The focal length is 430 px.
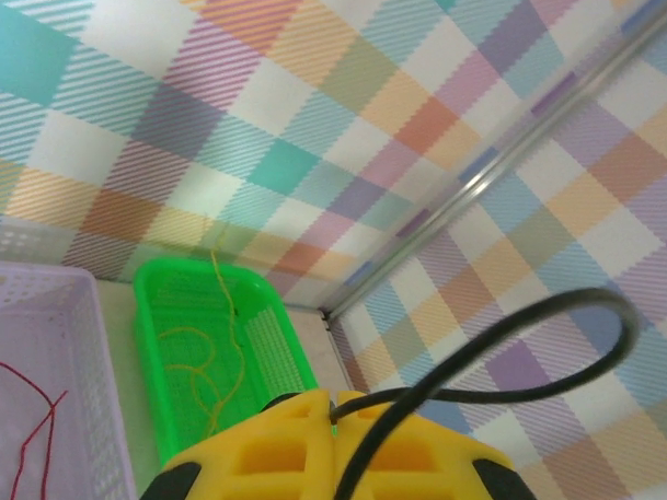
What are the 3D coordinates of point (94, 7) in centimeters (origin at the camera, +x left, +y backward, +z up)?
(23.3, -41.5, 23.8)

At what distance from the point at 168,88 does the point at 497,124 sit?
0.562 meters

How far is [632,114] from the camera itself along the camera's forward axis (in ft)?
2.325

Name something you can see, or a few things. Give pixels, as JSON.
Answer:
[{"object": "black cable", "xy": [536, 327]}]

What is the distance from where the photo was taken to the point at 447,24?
1.891 ft

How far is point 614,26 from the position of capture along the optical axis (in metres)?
0.693

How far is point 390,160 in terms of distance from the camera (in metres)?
0.741

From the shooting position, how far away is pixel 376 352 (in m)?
0.974

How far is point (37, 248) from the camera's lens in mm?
604

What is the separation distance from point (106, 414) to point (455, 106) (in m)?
0.656

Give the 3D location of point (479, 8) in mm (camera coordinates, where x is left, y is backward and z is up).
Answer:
(-196, -575, 325)

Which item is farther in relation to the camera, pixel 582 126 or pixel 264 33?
pixel 582 126

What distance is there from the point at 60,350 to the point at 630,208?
868 mm

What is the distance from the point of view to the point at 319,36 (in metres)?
0.523

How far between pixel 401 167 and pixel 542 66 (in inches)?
10.99

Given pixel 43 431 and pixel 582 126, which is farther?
pixel 582 126

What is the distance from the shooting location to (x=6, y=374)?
0.497 meters

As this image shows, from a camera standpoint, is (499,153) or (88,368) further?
(499,153)
